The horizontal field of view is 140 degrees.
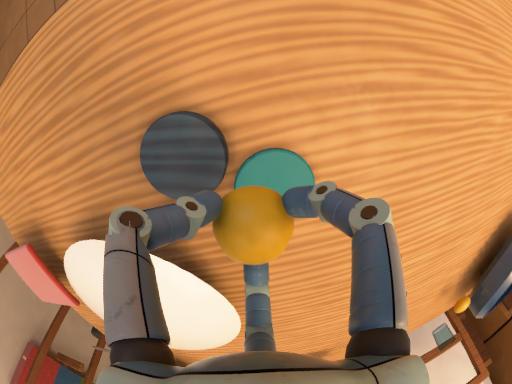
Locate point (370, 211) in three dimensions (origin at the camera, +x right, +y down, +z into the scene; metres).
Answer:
(0.044, 0.008, 0.073)

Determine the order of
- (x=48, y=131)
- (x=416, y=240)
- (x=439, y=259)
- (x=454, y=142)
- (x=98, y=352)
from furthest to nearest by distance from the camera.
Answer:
(x=98, y=352) > (x=439, y=259) > (x=416, y=240) > (x=454, y=142) > (x=48, y=131)

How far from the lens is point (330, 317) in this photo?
1.244 ft

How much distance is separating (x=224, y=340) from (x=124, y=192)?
0.926 feet

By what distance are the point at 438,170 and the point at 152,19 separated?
411mm

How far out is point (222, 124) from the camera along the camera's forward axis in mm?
199

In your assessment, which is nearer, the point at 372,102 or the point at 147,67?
the point at 147,67

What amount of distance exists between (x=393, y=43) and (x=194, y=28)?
0.212 metres

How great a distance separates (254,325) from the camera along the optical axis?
0.114 metres

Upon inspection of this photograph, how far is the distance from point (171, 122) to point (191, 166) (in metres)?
0.048

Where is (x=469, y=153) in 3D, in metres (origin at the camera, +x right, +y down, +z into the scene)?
(0.355, -0.064, 0.215)

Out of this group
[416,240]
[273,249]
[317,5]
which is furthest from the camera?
[416,240]

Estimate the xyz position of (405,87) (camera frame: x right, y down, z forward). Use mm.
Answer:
(174, -121, 179)

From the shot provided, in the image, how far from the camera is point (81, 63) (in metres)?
0.151

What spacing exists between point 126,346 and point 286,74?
21.7 centimetres

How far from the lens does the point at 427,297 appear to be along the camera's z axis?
40.7 centimetres

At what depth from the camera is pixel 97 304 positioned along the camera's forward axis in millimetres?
248

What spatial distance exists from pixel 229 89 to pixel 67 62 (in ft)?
0.712

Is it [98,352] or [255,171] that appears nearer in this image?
[255,171]

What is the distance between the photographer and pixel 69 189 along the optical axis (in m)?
0.223

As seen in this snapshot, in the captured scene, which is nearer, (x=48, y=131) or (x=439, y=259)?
(x=48, y=131)

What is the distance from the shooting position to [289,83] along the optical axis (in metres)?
0.182

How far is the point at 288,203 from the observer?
0.384ft
